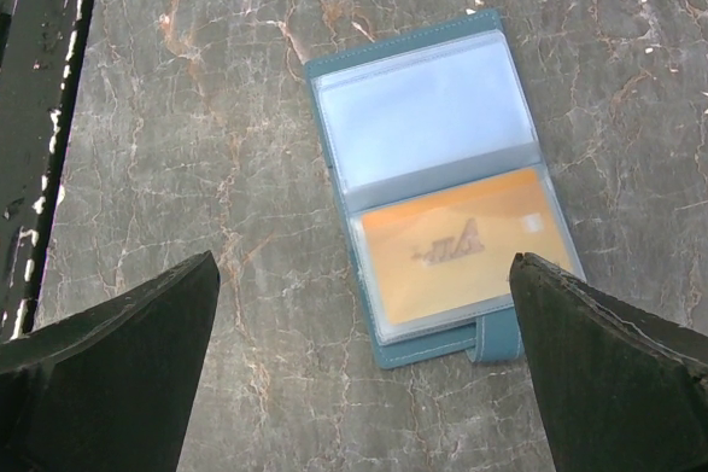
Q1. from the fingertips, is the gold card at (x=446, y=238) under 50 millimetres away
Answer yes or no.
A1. No

